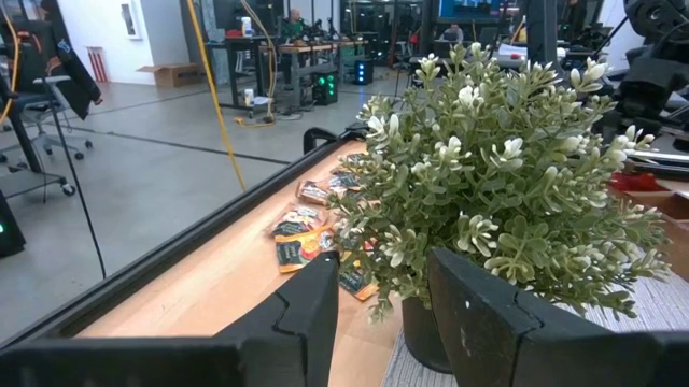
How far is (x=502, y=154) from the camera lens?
16.1 centimetres

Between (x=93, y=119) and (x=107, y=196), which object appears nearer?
(x=107, y=196)

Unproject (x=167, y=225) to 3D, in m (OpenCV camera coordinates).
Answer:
(-1.047, 0.162, 2.017)

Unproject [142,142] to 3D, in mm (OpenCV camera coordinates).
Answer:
(-1985, -533, 3353)

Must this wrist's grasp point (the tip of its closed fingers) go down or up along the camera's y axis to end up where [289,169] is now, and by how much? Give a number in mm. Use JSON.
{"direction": "up", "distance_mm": 67}

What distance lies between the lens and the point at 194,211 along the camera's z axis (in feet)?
7.07

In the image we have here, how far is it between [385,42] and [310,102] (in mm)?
1600

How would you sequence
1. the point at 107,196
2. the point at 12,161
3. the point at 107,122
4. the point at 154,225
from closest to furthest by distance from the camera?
the point at 154,225 → the point at 107,196 → the point at 12,161 → the point at 107,122

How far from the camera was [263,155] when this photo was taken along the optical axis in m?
3.01

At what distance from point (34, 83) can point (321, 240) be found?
150.55 inches

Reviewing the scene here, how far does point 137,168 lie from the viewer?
2.78 m

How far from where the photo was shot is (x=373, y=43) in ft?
16.56

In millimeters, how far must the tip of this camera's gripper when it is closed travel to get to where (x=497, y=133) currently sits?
100

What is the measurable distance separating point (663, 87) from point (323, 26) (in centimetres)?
499.0

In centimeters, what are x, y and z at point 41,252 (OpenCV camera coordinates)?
(-158.5, 28.4, 178.5)

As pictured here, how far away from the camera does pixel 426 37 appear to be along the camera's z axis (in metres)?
1.15

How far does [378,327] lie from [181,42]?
6537 millimetres

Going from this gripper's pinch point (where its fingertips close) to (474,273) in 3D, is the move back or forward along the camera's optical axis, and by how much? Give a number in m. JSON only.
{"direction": "back", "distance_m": 0.027}

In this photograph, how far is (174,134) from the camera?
3.55m

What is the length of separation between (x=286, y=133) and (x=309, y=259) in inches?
128.58

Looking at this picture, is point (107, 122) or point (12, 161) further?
point (107, 122)

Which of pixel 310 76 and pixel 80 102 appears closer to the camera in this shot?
pixel 80 102

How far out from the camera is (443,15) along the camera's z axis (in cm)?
113.3

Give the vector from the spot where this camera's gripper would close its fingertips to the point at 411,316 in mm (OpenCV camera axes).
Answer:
(40, 73, 160)

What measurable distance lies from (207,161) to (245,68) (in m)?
1.63

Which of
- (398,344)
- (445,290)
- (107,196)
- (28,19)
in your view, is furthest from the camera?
(28,19)

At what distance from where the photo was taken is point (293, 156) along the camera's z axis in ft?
9.77
